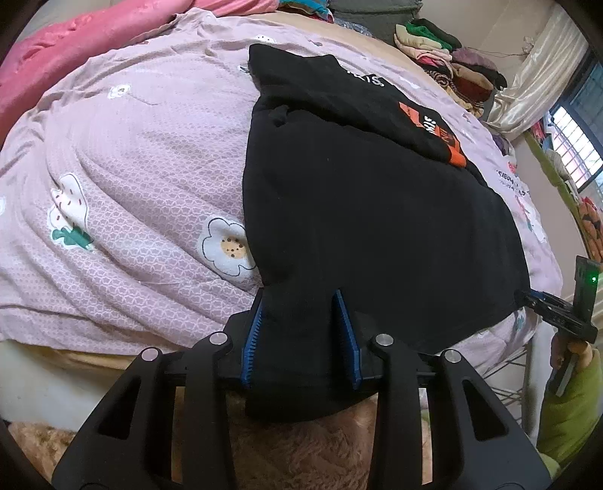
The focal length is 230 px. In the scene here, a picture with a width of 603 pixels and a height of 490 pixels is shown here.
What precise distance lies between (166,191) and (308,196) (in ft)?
0.284

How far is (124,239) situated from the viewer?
0.308 feet

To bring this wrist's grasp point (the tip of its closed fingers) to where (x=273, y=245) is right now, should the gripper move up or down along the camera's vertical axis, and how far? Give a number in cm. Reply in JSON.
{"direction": "up", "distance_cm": 3.2}

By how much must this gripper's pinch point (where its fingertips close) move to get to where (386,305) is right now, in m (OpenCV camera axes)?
(0.055, 0.007, 0.007)

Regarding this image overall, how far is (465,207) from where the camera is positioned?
0.736ft

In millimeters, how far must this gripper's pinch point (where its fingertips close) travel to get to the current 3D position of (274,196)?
61

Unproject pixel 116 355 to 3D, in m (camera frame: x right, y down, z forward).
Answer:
(-0.099, 0.062, 0.083)

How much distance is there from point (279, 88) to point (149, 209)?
19.0cm

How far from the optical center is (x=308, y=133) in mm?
176

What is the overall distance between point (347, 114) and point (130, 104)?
0.244m

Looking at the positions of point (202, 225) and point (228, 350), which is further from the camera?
point (202, 225)

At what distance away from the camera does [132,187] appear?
10.7 centimetres

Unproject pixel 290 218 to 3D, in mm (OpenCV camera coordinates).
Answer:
(-6, -12, 128)

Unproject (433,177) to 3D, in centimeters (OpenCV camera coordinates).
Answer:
(15.2, -7.2, 22.9)

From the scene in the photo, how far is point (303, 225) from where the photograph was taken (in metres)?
0.131

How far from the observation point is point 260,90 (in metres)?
0.234

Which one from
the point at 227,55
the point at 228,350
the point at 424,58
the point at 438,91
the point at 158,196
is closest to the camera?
the point at 228,350

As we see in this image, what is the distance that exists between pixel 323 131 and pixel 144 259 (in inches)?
6.84

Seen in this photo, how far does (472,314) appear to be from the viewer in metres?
0.160

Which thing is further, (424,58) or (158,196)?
(424,58)

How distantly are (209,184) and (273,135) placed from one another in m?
0.060

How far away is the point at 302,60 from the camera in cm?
26.6

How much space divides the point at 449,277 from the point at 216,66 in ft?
1.198

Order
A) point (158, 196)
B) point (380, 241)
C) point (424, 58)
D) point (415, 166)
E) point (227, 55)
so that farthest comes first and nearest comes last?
point (424, 58) → point (227, 55) → point (415, 166) → point (380, 241) → point (158, 196)

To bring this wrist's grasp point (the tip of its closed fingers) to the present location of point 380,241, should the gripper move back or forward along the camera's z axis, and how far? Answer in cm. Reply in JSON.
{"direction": "forward", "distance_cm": 2.4}

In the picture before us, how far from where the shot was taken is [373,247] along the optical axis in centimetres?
14.9

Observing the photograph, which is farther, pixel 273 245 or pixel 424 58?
pixel 424 58
